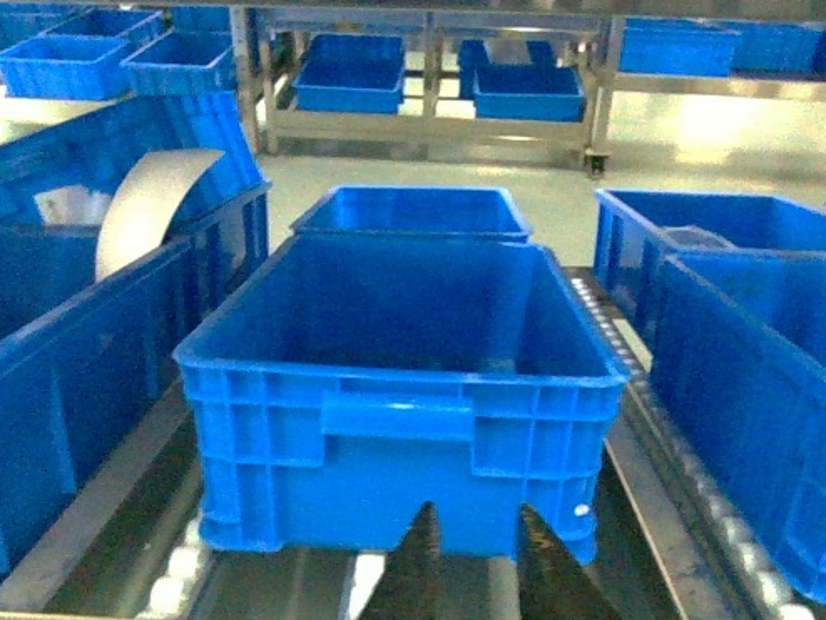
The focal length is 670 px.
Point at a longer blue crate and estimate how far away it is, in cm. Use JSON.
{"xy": [350, 418], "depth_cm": 46.0}
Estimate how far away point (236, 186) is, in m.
1.097
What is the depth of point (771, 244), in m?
1.229
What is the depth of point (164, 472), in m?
0.627
